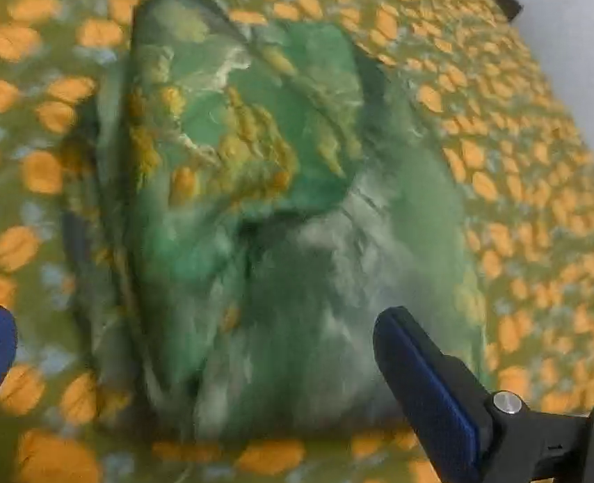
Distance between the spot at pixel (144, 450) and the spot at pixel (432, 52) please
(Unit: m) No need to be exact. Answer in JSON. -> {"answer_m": 0.68}
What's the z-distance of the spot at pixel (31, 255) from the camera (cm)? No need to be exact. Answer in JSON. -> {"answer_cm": 22}
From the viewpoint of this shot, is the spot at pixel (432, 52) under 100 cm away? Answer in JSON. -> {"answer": true}
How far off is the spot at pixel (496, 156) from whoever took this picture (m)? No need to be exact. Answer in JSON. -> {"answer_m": 0.55}
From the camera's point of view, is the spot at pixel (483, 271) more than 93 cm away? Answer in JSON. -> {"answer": false}
